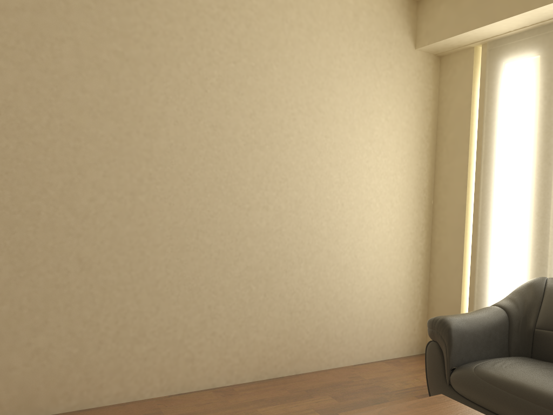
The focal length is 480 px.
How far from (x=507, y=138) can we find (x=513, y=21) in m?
0.81

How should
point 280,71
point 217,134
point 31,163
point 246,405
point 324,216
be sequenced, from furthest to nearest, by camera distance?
point 324,216 > point 280,71 > point 217,134 > point 246,405 > point 31,163

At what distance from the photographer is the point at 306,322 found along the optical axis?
141 inches

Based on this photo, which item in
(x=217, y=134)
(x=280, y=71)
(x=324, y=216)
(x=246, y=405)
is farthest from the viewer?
(x=324, y=216)

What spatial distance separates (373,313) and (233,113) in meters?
1.96

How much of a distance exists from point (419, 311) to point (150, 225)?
8.13ft

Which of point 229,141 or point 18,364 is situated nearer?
point 18,364

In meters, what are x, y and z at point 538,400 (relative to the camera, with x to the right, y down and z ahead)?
(1.23, 0.90, 2.24)

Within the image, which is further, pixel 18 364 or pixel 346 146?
pixel 346 146

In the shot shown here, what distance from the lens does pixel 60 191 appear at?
2725 mm

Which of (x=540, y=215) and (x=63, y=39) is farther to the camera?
(x=540, y=215)

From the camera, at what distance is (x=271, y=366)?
11.3 feet

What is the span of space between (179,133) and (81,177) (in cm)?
65

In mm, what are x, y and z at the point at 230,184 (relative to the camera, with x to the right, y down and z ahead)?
(-312, -155, 3237)

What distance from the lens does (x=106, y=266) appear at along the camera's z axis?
286 centimetres

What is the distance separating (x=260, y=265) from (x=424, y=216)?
5.35 ft

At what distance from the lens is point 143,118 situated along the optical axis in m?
2.94

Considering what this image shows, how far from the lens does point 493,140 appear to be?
144 inches

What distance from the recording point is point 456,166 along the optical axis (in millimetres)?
3984

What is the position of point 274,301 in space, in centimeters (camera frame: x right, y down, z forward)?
(-1, 67, 344)

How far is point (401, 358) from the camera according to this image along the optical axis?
13.2ft

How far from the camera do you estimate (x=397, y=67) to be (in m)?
3.93

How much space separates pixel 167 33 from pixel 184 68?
23cm
